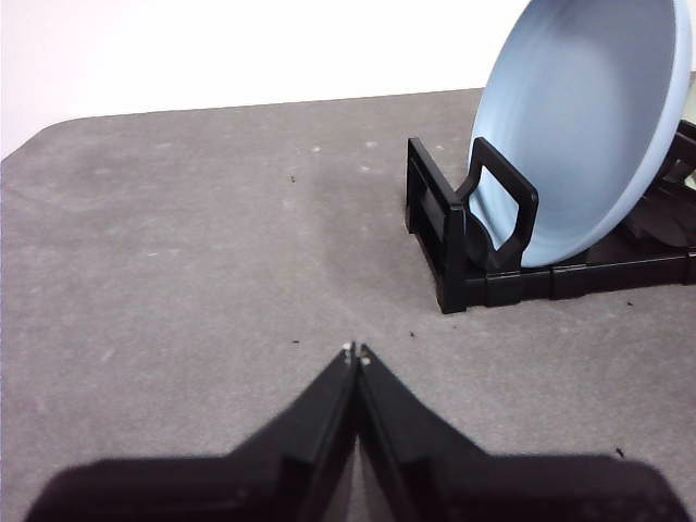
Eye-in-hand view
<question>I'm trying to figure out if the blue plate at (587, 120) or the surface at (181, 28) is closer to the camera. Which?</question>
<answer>The blue plate at (587, 120).</answer>
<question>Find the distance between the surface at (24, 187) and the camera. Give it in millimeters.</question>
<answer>513 mm.</answer>
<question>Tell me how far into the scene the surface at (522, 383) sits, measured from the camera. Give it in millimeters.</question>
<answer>272 mm.</answer>
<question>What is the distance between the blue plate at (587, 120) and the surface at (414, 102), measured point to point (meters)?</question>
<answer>0.408 m.</answer>
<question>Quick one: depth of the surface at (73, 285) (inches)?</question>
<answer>14.4 in.</answer>
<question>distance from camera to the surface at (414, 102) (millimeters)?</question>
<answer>698 mm.</answer>
